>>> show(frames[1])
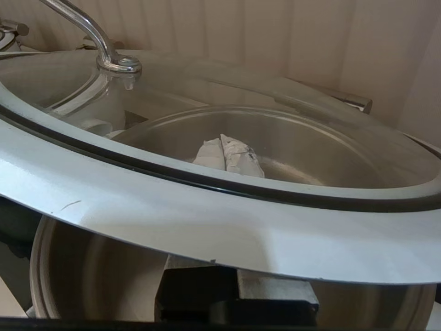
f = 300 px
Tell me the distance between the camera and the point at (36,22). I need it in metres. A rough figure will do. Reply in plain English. The range from the camera to the point at (36,22) is 0.79 m.
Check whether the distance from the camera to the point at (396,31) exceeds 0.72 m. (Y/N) N
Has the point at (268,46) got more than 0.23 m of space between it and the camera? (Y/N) Y
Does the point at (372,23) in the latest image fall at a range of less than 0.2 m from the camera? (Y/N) N
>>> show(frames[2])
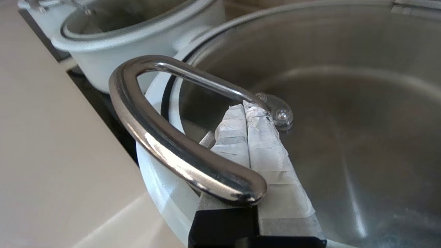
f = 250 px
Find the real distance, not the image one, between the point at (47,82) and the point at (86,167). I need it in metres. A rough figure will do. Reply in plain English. Between the point at (47,82) and the point at (86,167), the distance is 0.36 m.
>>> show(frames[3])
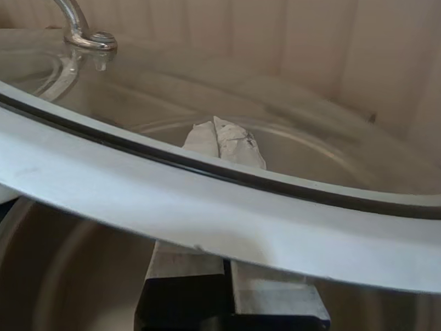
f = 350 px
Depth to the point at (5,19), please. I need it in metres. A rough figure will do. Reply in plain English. The point at (5,19) has a depth from the camera of 0.78 m.
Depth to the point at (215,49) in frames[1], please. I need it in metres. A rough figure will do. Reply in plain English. The camera is separated from the point at (215,49) in frames[1] by 0.50 m.
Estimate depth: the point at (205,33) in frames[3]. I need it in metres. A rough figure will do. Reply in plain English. The point at (205,33) in frames[3] is at a depth of 0.49 m.
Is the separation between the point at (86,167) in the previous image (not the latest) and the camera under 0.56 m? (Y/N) Y
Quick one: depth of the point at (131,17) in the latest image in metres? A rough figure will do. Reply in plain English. The point at (131,17) in the latest image lies at roughly 0.55 m from the camera.
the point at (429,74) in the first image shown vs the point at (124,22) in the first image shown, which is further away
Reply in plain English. Given the point at (429,74) in the first image shown and the point at (124,22) in the first image shown, the farther one from the lens is the point at (124,22) in the first image shown.
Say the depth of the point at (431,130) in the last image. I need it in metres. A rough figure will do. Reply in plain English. The point at (431,130) in the last image is at a depth of 0.39 m.
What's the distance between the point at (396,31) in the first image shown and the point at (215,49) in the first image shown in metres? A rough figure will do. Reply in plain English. Going straight from the point at (396,31) in the first image shown to the point at (215,49) in the first image shown covers 0.26 m.
